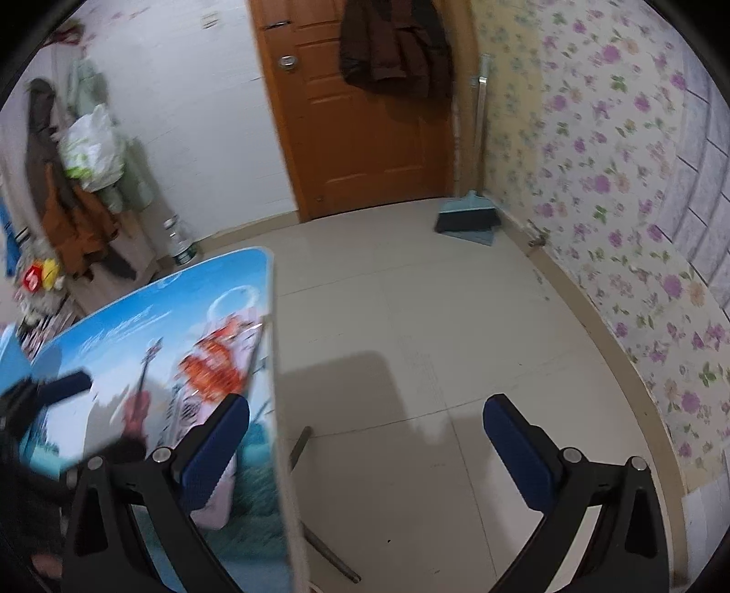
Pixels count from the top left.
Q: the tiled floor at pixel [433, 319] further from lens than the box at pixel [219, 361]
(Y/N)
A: Y
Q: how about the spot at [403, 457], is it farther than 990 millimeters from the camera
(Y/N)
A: N
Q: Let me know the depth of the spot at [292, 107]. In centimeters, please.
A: 104.3 centimeters or so.
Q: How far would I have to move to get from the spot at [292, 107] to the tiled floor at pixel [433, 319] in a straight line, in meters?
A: They're about 1.174 meters apart.
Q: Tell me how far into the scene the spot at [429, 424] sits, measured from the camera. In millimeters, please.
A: Around 662 millimeters.
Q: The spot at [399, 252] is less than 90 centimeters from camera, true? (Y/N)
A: N
